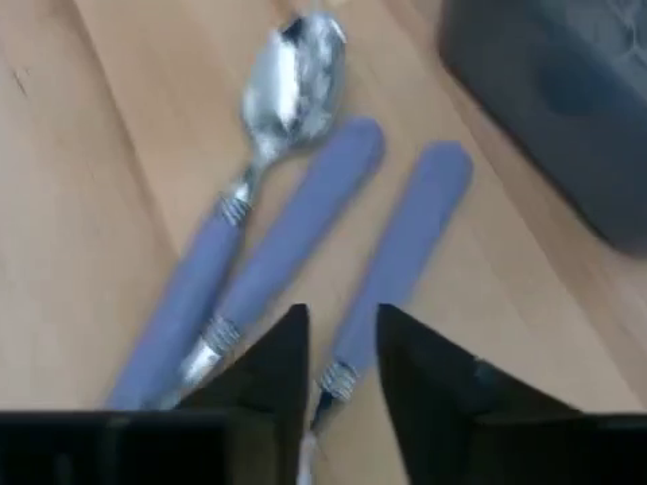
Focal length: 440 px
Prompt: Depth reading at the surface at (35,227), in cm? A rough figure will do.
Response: roughly 15 centimeters

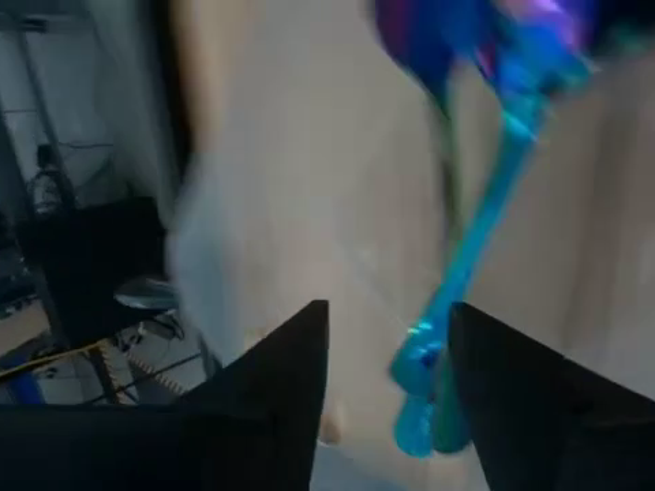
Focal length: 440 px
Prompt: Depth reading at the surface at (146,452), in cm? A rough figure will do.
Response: roughly 4 centimeters

